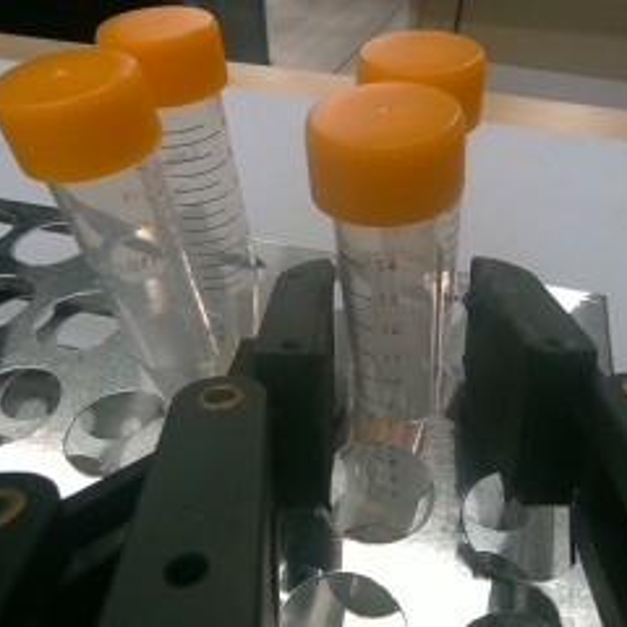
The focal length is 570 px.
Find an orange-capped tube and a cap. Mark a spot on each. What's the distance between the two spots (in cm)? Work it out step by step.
Orange-capped tube: at (385, 129), depth ≈ 6.9 cm
Cap: at (74, 111), depth ≈ 7.2 cm
Gap across the image ≈ 4.0 cm
Depth gap = 7.2 − 6.9 = 0.3 cm
Total distance = √(gap across the image² + depth gap²) = √(4.0² + 0.3²) = 4.0 cm
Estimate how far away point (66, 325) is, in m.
0.122
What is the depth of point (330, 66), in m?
2.325
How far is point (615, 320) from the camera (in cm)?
23.2
